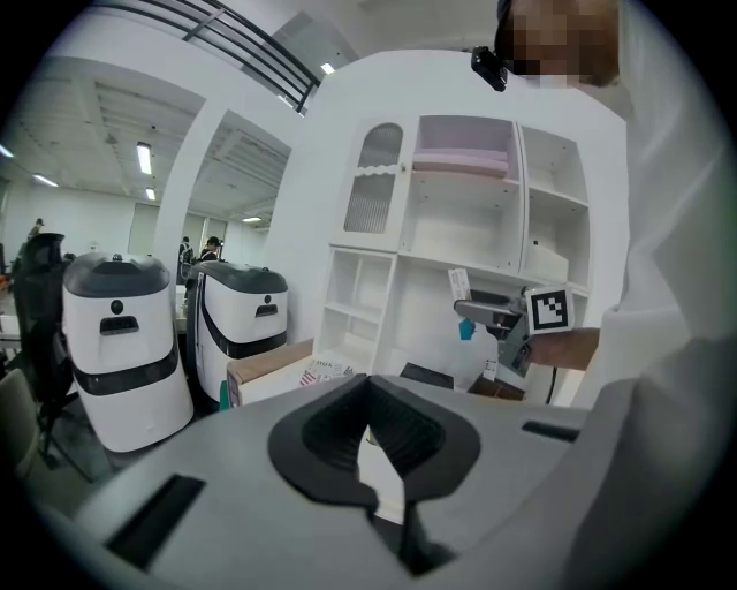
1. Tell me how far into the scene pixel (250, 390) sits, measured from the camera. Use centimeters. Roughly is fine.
43 cm.
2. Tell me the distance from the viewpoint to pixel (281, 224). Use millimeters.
1408 mm.
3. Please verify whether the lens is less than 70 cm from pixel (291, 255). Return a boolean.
False
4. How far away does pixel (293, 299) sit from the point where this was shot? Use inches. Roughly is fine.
50 in.
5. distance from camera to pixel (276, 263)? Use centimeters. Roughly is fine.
140 cm.
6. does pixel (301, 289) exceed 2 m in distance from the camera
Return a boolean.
False
